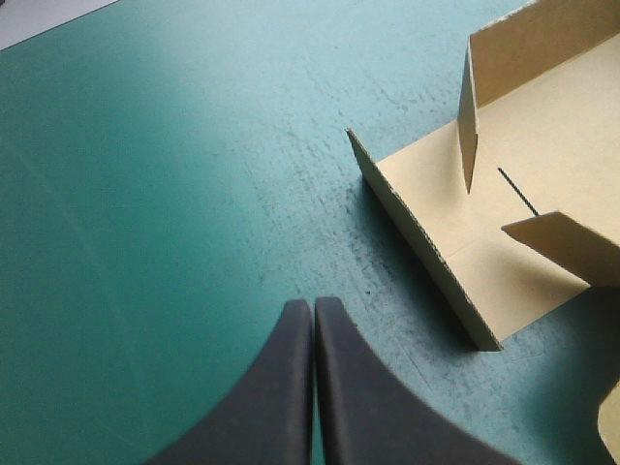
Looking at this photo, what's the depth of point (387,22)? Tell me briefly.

Somewhere near 49.8 centimetres.

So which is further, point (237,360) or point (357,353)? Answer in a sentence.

It's point (237,360).

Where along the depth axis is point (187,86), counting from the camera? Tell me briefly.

Approximately 49.6 centimetres.

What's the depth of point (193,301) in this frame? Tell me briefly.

Close to 40.9 centimetres.

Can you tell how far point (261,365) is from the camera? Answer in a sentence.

It's 8.6 centimetres away.

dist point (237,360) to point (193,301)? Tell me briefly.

Around 6.4 centimetres, point to point.

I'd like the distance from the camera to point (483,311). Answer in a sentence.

I'd say 38.0 centimetres.

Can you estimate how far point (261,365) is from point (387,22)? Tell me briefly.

About 47.7 centimetres.

